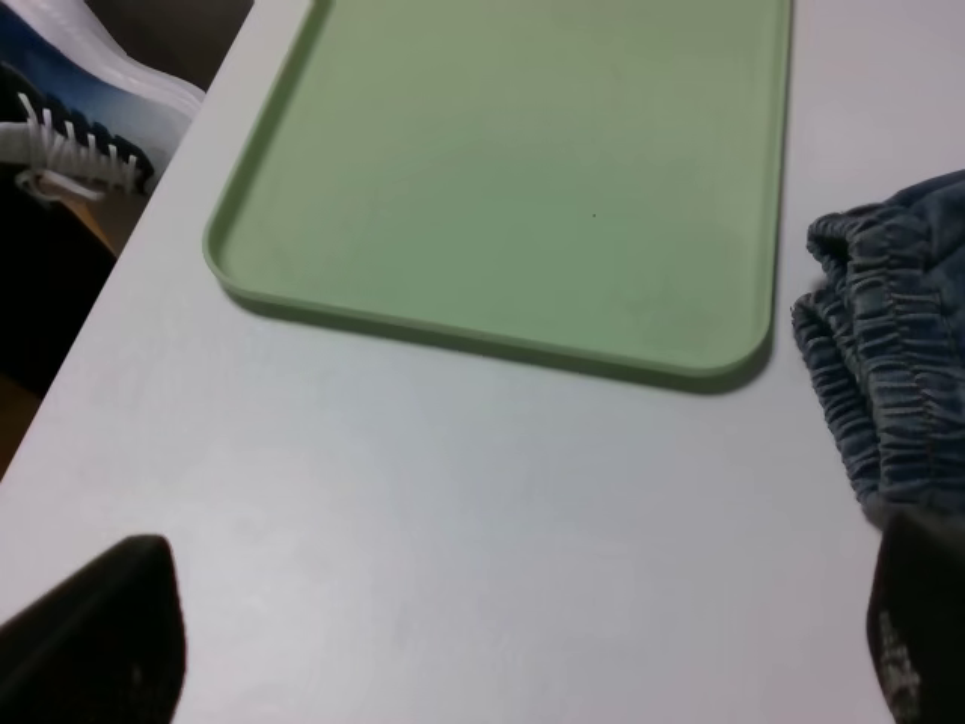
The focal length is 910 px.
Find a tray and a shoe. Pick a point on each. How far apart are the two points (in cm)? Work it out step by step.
Tray: at (545, 177), depth ≈ 45.2 cm
Shoe: at (95, 124), depth ≈ 69.9 cm
Offset in the image plane ≈ 33.4 cm
Depth offset = 69.9 - 45.2 = 24.7 cm
Distance = √(offset in the image plane² + depth offset²) = √(33.4² + 24.7²) = 41.5 cm
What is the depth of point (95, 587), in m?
0.09
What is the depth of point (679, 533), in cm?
35.9
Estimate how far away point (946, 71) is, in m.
0.49
